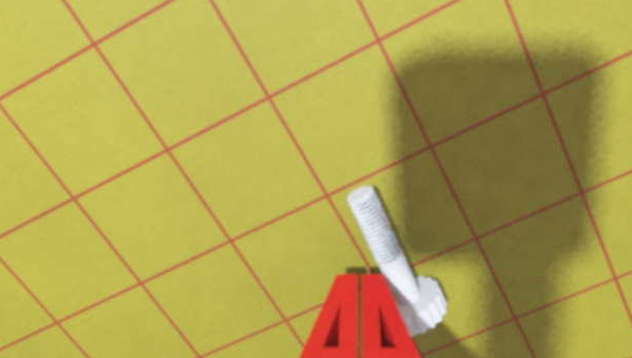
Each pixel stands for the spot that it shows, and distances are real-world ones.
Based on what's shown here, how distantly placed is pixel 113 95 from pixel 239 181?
30 millimetres

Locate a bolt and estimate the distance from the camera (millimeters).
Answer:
[407,294], 127 millimeters

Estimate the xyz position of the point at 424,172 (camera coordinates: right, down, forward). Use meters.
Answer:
(0.023, -0.001, 0.127)

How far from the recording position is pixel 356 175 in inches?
5.04

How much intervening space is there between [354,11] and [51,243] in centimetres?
8.5

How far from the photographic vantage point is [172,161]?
0.423ft

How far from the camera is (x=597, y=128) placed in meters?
0.120

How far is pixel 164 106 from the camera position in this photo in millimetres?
124

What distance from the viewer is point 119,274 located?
141 millimetres

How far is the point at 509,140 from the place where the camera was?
123mm

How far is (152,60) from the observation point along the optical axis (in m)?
0.121

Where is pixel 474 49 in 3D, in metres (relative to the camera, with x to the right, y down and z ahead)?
(0.031, -0.025, 0.116)

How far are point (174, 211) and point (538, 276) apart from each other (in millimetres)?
84

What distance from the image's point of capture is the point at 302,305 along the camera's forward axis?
14.2 cm
